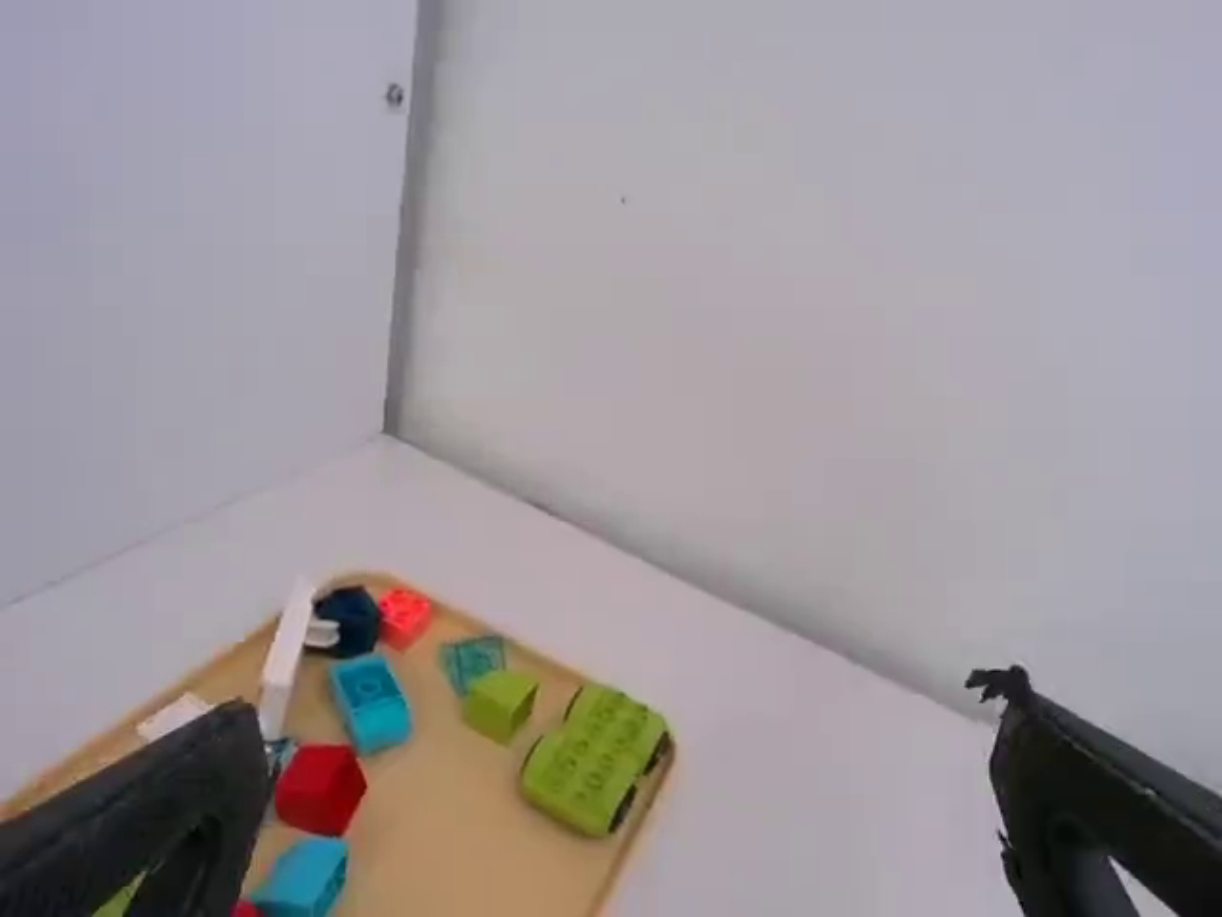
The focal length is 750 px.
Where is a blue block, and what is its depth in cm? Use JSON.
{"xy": [371, 702], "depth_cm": 43.0}
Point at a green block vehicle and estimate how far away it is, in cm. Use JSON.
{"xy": [594, 759], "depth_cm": 42.6}
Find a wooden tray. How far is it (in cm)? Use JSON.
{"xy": [466, 822], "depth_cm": 40.0}
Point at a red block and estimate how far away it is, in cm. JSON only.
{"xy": [321, 786], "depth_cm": 36.5}
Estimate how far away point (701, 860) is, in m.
0.41
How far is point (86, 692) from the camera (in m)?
0.42
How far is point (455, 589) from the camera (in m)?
0.57
